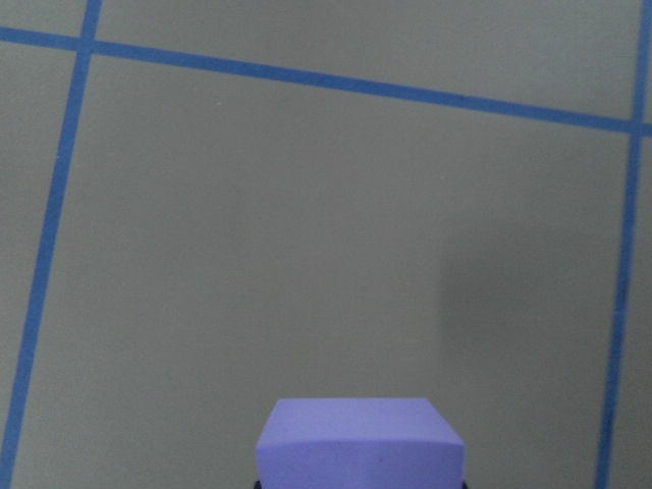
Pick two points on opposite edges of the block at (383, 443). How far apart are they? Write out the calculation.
True span ≈ 6.7 cm
Endpoints: (258, 443), (463, 443)
Apparent span = 463 − 258 = 205 px
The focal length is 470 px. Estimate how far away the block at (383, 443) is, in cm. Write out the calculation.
Distance from the camera = focal length × true span / apparent span = 470 × 6.7 / 205 = 15.4 cm
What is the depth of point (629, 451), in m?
0.35
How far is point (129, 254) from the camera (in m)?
0.34
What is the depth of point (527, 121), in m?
0.37
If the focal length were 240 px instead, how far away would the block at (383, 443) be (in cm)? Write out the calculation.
Distance from the camera = focal length × true span / apparent span = 240 × 6.7 / 205 = 7.8 cm
